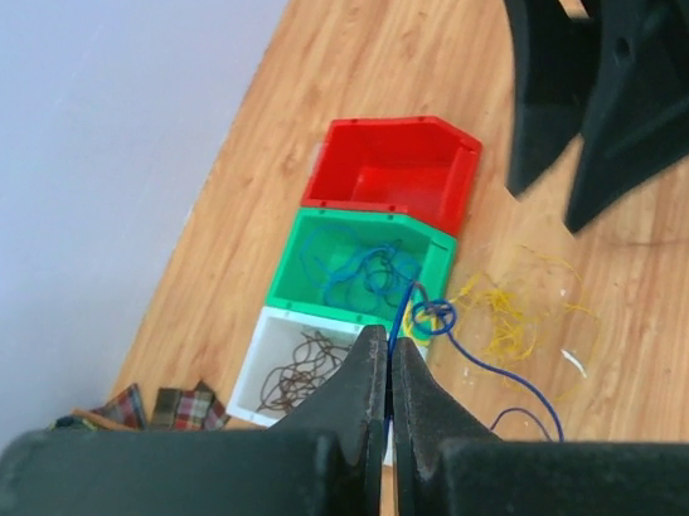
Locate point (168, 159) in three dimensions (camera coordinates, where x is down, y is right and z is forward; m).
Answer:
(-0.142, -0.251, 0.811)

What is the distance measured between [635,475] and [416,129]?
60.5cm

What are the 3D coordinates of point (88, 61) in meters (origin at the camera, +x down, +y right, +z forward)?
(-0.241, -0.312, 0.700)

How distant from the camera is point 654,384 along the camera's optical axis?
0.454 metres

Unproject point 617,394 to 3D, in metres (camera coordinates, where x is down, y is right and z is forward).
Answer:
(0.123, 0.247, 0.466)

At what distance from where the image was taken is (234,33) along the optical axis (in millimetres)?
874

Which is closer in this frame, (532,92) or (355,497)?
(355,497)

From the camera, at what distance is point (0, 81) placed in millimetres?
628

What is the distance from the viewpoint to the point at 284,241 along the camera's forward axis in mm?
738

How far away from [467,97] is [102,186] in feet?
1.593

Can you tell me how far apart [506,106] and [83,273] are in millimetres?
577

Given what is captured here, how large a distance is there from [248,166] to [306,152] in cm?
10.2

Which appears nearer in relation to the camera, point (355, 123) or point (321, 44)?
point (355, 123)

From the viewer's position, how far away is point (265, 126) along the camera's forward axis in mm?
851

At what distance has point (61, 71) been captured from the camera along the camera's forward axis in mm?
677

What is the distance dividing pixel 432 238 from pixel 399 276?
72 mm

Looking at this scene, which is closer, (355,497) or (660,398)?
(355,497)

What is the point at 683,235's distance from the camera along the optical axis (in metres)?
0.490

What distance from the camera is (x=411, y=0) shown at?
80.5 centimetres

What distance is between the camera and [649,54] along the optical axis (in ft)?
0.680

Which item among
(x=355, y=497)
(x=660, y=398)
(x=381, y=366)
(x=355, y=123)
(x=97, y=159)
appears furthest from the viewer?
(x=97, y=159)

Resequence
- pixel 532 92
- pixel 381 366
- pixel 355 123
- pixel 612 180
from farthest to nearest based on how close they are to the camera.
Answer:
pixel 355 123 > pixel 532 92 > pixel 612 180 > pixel 381 366

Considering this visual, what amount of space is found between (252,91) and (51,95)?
12.20 inches
